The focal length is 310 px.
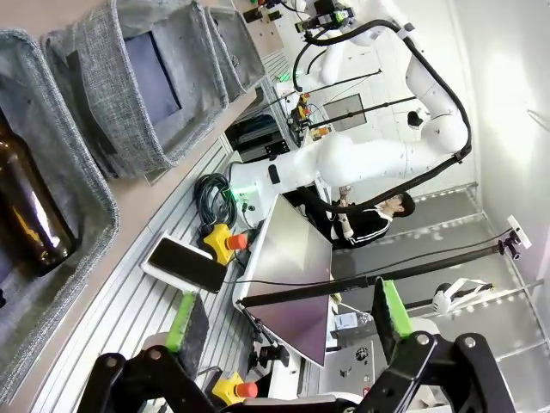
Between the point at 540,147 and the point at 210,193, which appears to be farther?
the point at 540,147

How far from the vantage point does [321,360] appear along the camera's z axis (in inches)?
35.23

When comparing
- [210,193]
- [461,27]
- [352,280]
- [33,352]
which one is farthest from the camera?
[461,27]

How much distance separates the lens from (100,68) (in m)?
0.257

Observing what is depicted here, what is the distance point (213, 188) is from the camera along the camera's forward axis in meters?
0.828

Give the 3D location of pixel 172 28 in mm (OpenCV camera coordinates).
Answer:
(-184, -324, 463)

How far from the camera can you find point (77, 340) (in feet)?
1.211

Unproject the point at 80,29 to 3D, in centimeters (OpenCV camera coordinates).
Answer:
(-20.3, -18.9, 23.6)

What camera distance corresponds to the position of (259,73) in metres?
0.822

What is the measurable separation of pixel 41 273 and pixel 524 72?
2.807 m

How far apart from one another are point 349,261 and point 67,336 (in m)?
3.734

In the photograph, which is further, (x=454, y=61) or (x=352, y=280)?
(x=454, y=61)

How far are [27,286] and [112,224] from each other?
10.4cm

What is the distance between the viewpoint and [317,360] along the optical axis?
2.883 feet

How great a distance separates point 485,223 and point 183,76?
159.10 inches

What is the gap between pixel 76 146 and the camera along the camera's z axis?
0.232 meters

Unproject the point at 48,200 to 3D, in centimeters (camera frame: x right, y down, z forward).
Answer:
(-19.8, -1.0, 21.9)

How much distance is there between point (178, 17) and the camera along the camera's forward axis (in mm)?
453

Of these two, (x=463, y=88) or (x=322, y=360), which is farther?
(x=463, y=88)

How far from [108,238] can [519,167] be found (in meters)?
3.184

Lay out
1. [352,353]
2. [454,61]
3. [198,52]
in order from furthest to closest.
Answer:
[454,61] → [352,353] → [198,52]

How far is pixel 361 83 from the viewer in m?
2.837

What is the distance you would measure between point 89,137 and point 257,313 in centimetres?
60.4
